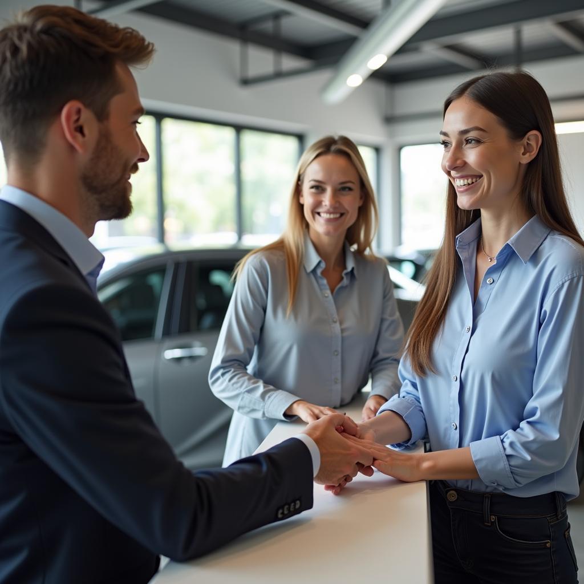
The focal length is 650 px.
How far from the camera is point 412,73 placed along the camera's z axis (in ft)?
32.3

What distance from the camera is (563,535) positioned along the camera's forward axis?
1474 mm

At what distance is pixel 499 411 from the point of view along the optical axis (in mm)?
1443

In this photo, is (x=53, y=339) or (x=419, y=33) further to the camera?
(x=419, y=33)

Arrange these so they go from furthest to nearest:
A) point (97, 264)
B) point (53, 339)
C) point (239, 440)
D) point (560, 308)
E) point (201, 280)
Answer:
1. point (201, 280)
2. point (239, 440)
3. point (560, 308)
4. point (97, 264)
5. point (53, 339)

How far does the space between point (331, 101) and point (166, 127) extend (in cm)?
412

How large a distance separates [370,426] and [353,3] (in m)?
5.97

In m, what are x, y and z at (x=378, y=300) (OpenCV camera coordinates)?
(0.30, 0.03, 2.23)

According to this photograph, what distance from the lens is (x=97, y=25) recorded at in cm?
110

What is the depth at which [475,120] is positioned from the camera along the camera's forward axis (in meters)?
1.54

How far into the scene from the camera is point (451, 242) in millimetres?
1714

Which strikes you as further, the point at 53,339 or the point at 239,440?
the point at 239,440

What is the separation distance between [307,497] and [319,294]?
1.03 metres

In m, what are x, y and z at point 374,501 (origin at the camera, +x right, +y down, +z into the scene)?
(0.17, 0.42, 1.32)

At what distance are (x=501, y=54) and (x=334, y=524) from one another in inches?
343

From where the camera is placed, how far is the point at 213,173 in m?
7.86

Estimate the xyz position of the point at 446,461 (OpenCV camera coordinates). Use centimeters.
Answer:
(34, 37, 143)

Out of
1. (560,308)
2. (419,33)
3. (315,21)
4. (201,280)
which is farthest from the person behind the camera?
(315,21)

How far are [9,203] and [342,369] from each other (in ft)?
4.28

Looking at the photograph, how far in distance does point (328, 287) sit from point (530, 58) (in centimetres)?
763

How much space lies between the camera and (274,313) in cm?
209

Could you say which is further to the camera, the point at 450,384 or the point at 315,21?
the point at 315,21

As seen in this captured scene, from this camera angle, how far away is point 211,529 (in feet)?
3.36
